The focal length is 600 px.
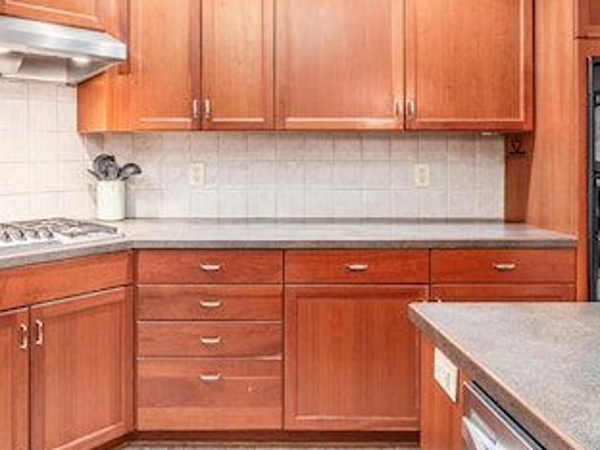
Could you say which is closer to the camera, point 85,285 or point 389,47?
point 85,285

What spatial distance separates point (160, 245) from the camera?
7.93 feet

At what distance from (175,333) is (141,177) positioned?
919 mm

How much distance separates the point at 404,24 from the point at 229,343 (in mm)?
1632

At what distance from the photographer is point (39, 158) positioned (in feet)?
8.90

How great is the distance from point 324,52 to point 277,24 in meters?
0.25

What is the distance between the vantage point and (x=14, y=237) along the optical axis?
2.14 meters

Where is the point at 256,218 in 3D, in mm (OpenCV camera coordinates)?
(-232, -44, 3074)

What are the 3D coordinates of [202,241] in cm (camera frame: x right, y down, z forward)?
(-40, 6, 243)

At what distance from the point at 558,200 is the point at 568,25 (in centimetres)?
75

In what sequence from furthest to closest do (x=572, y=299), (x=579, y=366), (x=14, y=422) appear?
(x=572, y=299) > (x=14, y=422) > (x=579, y=366)

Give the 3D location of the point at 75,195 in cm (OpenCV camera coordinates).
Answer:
(-112, -15, 288)

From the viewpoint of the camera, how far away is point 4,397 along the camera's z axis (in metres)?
2.03

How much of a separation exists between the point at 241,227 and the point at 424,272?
2.70 feet

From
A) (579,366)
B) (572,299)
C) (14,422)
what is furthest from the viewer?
(572,299)

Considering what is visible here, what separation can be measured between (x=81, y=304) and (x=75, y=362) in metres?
0.22

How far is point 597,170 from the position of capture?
2.55 metres

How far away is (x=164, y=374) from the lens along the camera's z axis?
8.17 feet

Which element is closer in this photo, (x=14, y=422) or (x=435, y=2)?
(x=14, y=422)

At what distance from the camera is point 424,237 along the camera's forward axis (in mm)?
2565

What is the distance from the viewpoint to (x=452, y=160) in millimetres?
3174

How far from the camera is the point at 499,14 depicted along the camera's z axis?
278cm

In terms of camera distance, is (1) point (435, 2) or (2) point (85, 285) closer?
(2) point (85, 285)
